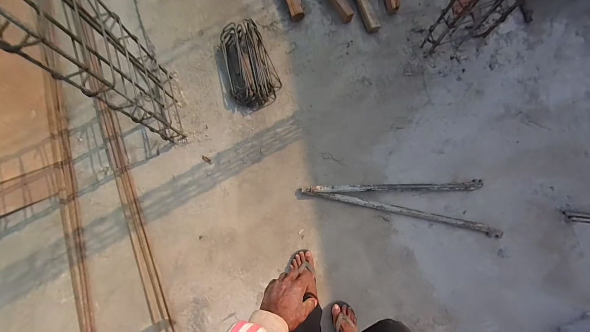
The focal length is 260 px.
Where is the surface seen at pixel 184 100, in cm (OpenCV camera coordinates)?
(-54.9, -32.4, 129.0)

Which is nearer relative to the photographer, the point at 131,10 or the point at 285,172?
the point at 285,172

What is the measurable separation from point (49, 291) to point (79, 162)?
0.582 metres

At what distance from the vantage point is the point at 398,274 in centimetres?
112.4

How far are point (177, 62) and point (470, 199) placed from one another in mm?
1567

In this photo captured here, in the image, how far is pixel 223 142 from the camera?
1242mm

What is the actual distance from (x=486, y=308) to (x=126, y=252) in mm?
1601

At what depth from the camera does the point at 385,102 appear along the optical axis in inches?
49.98

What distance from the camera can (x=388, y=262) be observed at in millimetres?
1132

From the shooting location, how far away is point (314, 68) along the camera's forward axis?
1303 millimetres

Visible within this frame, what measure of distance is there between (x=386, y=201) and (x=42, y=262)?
1.569m

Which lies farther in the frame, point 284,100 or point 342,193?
point 284,100

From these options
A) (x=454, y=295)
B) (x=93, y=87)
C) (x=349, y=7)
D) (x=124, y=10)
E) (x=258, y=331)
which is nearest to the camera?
(x=258, y=331)

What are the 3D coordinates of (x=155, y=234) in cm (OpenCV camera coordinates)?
(-62.5, 30.7, 116.3)

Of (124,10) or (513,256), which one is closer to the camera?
(513,256)

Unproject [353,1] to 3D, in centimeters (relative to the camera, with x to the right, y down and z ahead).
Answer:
(30.1, -83.9, 132.4)

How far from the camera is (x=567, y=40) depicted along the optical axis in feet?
4.293

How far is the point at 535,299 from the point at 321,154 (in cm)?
110.6

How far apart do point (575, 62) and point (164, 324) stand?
228.0cm

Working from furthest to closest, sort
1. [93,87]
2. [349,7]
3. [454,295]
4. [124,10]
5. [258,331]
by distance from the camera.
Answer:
1. [124,10]
2. [349,7]
3. [454,295]
4. [93,87]
5. [258,331]

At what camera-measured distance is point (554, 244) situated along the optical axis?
1.117 m

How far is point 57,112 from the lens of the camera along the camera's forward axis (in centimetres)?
129.5

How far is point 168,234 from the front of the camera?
1162mm
